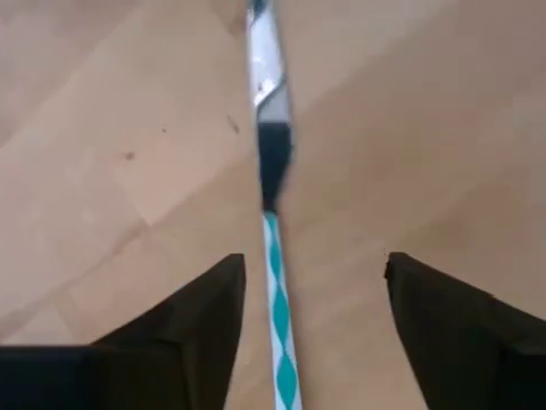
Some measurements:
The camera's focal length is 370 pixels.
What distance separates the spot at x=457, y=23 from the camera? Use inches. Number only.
6.0
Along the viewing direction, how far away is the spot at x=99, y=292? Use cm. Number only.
22.5
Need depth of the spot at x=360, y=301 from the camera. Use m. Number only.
0.184
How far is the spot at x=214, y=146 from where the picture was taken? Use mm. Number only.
191
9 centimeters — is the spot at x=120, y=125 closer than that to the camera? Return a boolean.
false
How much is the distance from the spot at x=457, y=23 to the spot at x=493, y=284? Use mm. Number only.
116
